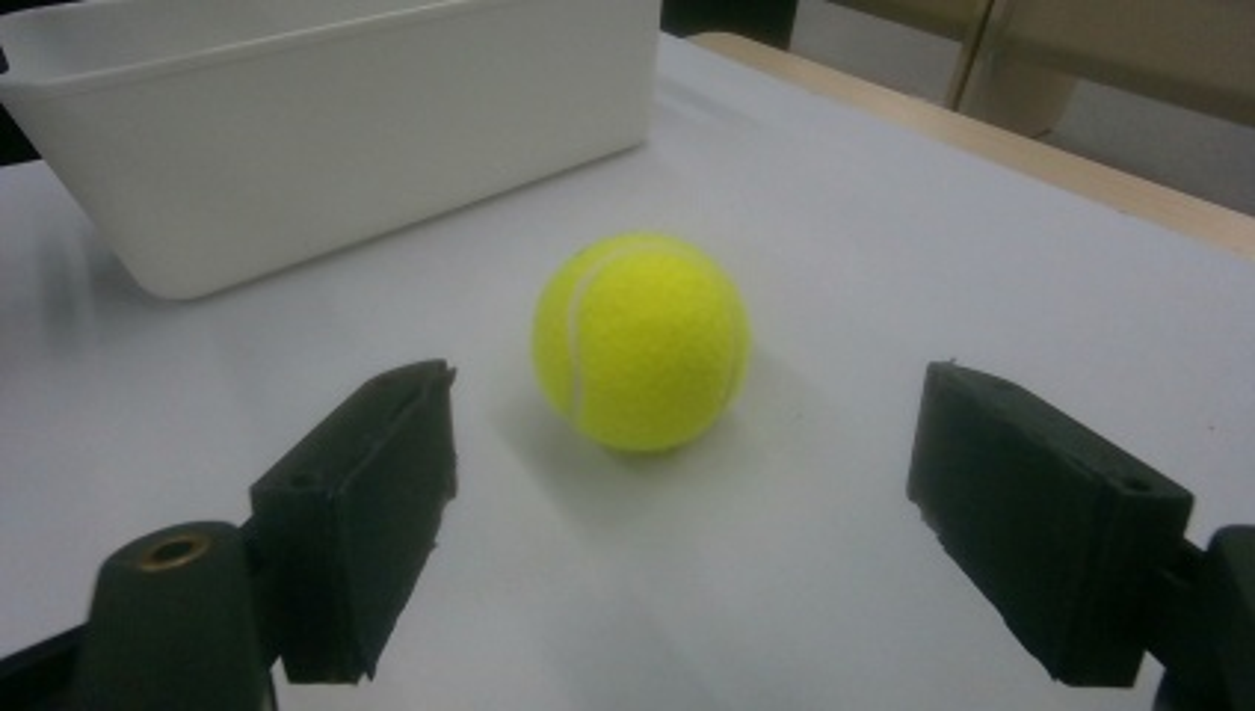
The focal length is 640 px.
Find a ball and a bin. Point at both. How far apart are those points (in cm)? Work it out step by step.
Ball: at (640, 342), depth ≈ 17.2 cm
Bin: at (341, 134), depth ≈ 26.5 cm
Difference across the image ≈ 15.0 cm
Depth difference = 26.5 - 17.2 = 9.3 cm
Distance = √(difference across the image² + depth difference²) = √(15.0² + 9.3²) = 17.6 cm
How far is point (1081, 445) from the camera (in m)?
0.07
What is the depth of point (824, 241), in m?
0.30
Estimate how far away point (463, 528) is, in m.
0.19
